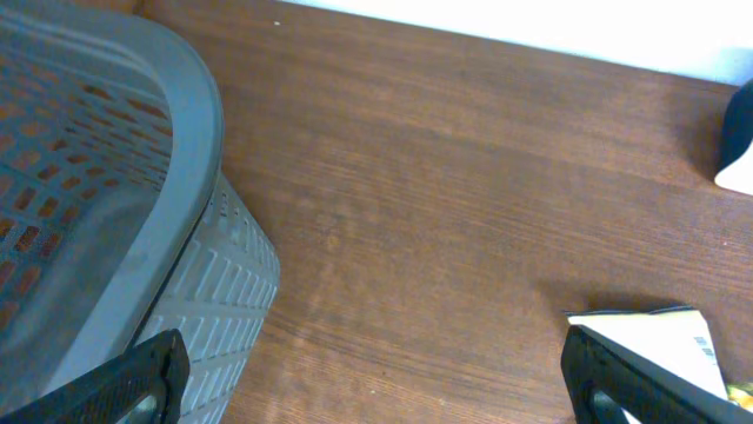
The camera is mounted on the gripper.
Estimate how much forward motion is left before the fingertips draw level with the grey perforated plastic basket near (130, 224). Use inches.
11.4 inches

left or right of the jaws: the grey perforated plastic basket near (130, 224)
left

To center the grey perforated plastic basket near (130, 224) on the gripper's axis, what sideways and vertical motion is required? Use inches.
10.6 inches to the left, 4.7 inches down

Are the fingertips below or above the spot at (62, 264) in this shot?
below

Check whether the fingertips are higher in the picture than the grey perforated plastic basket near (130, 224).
no

